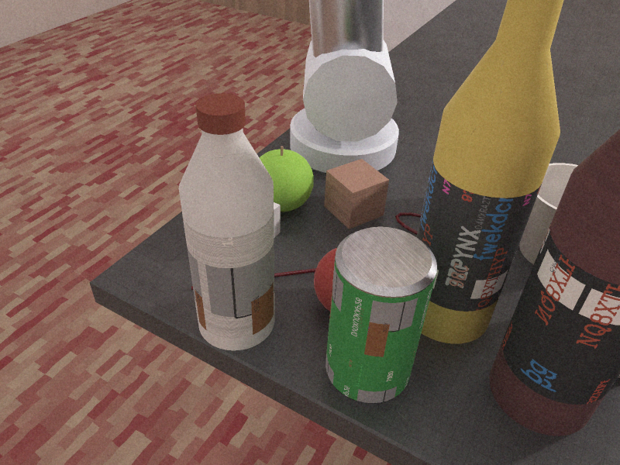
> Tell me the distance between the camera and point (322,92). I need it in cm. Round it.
~58 cm.
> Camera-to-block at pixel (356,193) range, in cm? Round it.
~53 cm.
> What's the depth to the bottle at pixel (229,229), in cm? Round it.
~36 cm.
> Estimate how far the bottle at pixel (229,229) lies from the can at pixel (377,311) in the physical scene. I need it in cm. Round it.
~11 cm.
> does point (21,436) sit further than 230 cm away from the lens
No.
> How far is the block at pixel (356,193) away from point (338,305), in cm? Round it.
~20 cm.
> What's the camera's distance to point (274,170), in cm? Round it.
~54 cm.
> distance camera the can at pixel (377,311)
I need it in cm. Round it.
~34 cm.
